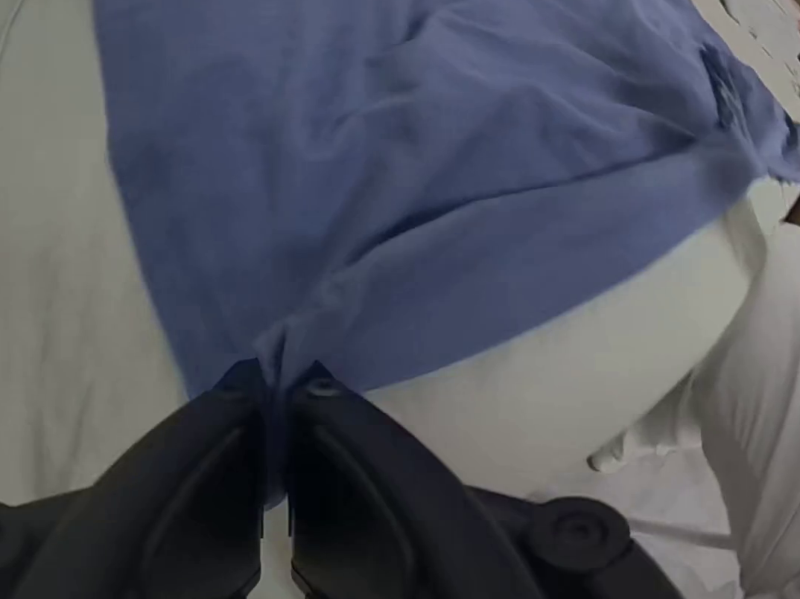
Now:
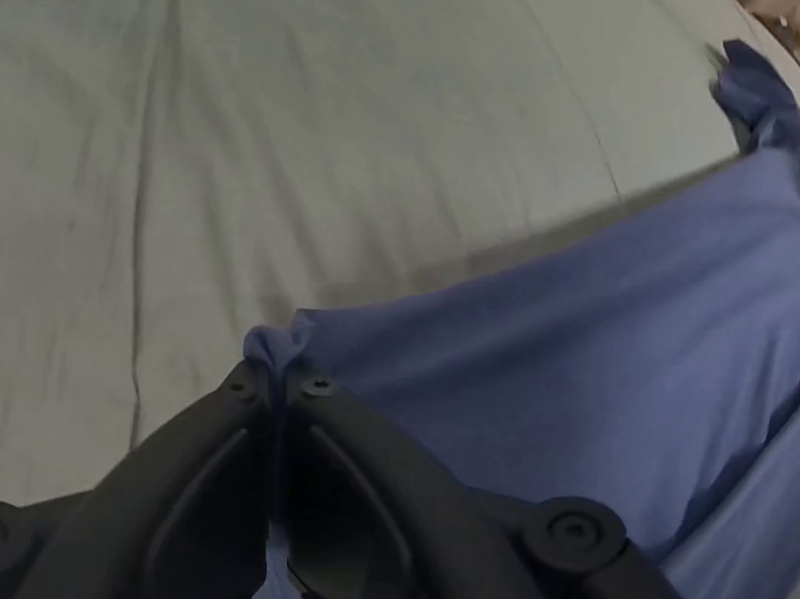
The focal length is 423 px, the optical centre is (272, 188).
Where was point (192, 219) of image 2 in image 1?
out of view
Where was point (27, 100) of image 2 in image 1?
out of view
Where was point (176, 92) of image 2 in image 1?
out of view
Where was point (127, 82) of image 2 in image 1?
out of view
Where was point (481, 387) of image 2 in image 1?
out of view
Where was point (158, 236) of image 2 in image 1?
out of view
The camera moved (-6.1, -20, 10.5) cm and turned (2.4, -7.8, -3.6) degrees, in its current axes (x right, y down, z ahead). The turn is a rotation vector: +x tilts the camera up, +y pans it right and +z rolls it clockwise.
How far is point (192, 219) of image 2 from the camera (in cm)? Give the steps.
Same point in image 1: out of view, so can't triangulate
Estimated depth ≈ 19.1 cm
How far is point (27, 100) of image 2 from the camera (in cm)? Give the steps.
Same point in image 1: out of view, so can't triangulate
Estimated depth ≈ 24.1 cm
